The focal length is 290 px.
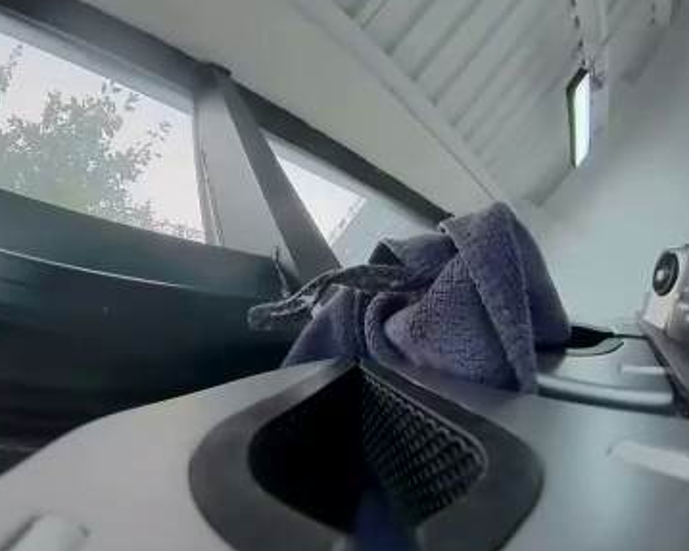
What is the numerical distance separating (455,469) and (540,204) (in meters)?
3.725

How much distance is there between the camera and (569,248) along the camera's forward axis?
263.4 centimetres

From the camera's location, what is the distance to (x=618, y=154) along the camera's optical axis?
7.378ft

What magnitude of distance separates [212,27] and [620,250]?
3654mm

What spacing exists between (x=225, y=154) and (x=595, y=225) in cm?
355.8

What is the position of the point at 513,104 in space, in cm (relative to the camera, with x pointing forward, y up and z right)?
(170.7, 122.8, 126.1)

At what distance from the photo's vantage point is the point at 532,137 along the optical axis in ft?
6.971

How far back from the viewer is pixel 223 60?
65.9 cm

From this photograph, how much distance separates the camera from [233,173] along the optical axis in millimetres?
336

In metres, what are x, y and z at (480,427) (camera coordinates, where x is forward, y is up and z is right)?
(0.068, -0.040, 0.034)

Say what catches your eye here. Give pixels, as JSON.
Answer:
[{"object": "cloth", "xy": [455, 298]}]

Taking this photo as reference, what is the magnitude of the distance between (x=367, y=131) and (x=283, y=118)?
384 mm

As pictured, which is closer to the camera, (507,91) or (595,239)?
(507,91)

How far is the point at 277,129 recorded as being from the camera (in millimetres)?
861

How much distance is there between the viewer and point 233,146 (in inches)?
14.15

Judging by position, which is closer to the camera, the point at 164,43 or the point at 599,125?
the point at 164,43

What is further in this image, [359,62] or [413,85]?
[413,85]

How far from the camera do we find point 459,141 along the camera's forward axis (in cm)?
151.1
